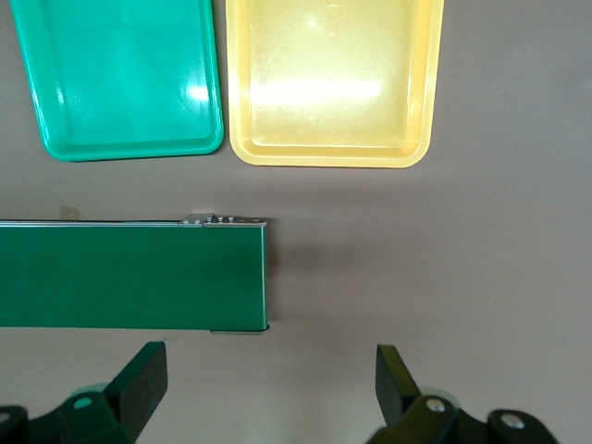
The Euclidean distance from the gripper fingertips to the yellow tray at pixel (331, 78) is 0.410m.
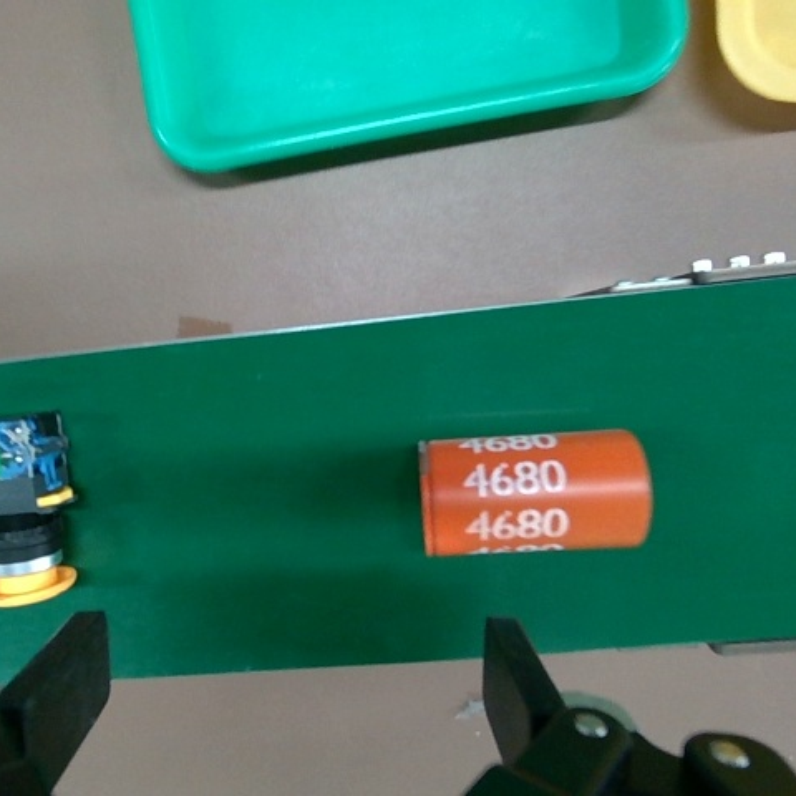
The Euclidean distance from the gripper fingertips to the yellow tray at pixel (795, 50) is 0.347m.
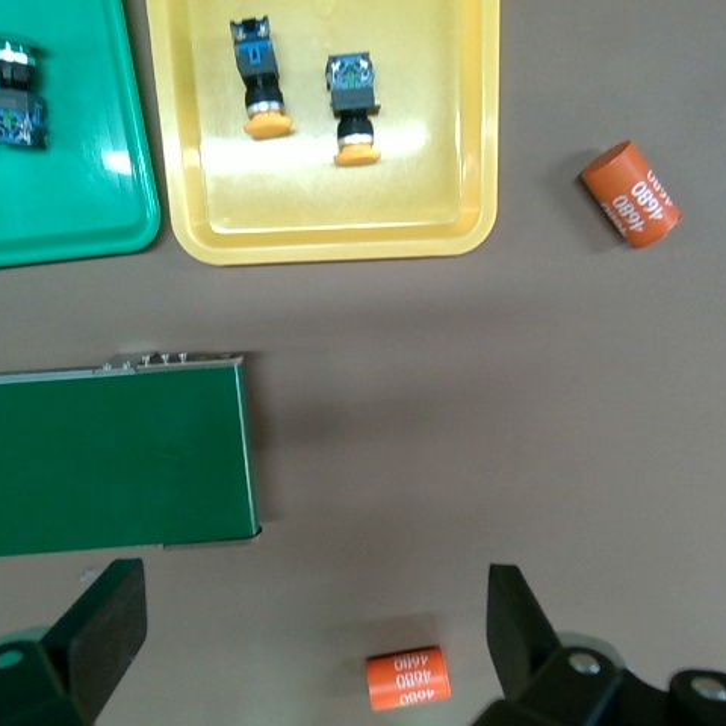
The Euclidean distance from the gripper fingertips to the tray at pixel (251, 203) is 0.395m.
